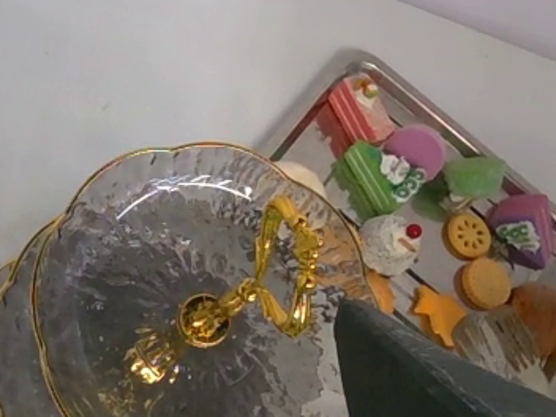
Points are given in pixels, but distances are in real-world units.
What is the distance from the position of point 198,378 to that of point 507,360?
0.441 metres

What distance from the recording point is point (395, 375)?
0.115 meters

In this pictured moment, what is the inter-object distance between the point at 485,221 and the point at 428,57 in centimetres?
19.2

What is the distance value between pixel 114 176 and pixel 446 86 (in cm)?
54.3

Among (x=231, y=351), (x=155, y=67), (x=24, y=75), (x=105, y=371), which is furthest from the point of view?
(x=155, y=67)

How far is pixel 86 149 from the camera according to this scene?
0.565m

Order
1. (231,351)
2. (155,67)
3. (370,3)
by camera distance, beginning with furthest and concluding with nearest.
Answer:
(370,3), (155,67), (231,351)

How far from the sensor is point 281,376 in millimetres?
300

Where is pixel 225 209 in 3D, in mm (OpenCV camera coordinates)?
(-25, 1, 313)

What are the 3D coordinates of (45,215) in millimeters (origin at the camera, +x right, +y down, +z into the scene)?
(-189, 6, 528)

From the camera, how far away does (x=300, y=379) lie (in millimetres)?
301

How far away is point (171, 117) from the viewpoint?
61.1 cm

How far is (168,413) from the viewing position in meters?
0.274

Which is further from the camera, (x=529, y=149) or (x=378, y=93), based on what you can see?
(x=529, y=149)

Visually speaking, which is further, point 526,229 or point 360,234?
point 526,229

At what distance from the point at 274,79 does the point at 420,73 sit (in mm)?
174

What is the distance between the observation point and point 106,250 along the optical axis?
0.935 feet

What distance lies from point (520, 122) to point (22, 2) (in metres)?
0.534

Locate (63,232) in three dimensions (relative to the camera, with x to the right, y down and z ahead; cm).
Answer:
(-9.1, 1.0, 27.7)

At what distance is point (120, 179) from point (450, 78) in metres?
0.552

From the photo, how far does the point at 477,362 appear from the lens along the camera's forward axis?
2.104 feet

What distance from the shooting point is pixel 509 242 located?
69.6 centimetres

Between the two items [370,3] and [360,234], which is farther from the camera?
[370,3]
